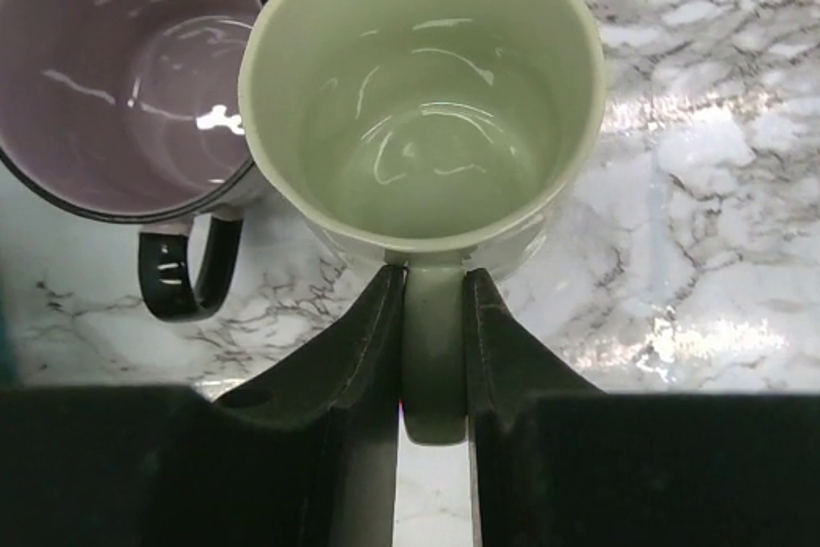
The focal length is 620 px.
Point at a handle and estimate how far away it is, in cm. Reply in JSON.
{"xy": [432, 312], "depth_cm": 13.9}
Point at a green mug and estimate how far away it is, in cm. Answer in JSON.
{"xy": [421, 81], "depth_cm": 22.1}
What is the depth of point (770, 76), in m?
0.275
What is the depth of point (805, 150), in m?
0.277
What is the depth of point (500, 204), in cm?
21.4
